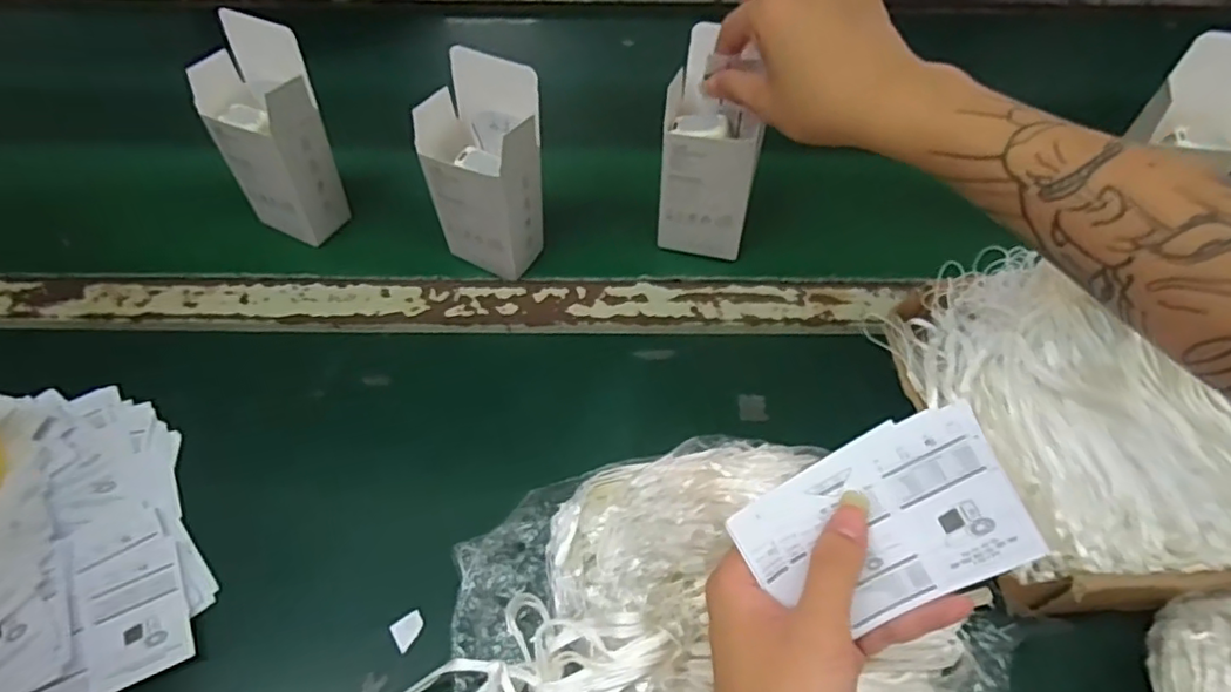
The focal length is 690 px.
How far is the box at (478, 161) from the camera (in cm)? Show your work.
Opposite edges: (472, 49), (481, 269)
Real size ≈ 15.0 cm
Size in the image = √((481 - 472)² + (269 - 49)²) = 220 px
Depth = focal length × real size / size in the image = 690 × 15.0 / 220 = 47.0 cm
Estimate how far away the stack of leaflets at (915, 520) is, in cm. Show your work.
Opposite edges: (763, 590), (998, 461)
Real size ≈ 11.9 cm
Size in the image = √((998 - 763)² + (590 - 461)²) = 268 px
Depth = focal length × real size / size in the image = 690 × 11.9 / 268 = 30.6 cm
